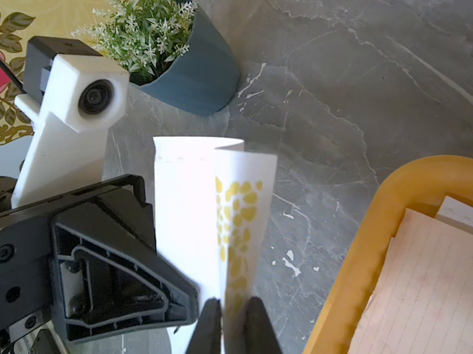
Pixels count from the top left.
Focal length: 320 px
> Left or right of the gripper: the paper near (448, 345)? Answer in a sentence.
Compared with the jaws, the paper near (448, 345) is off to the right.
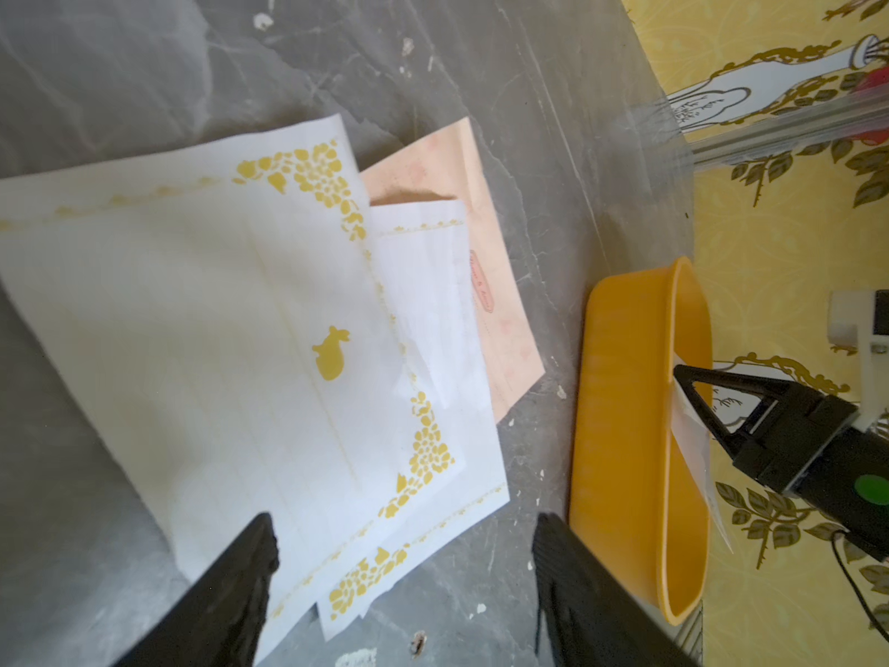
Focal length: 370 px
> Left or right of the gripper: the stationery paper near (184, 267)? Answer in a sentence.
Compared with the jaws, the stationery paper near (184, 267) is off to the left.
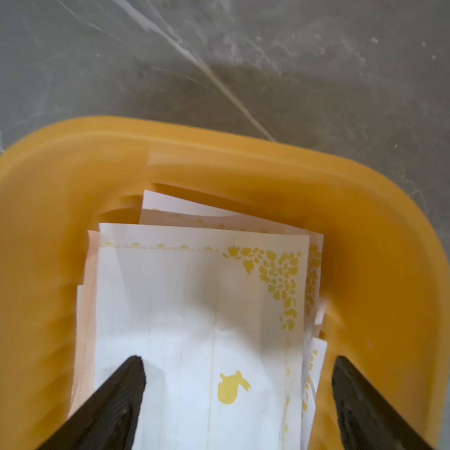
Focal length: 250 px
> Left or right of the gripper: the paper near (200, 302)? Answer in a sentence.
Compared with the jaws, the paper near (200, 302) is off to the left.
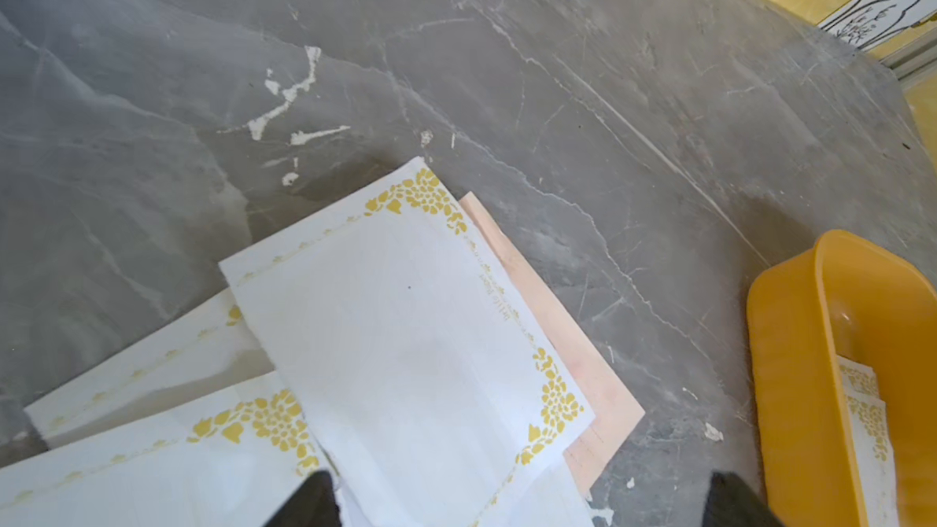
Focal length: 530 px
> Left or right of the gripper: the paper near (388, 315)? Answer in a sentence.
Compared with the jaws, the paper near (388, 315) is off to the left.
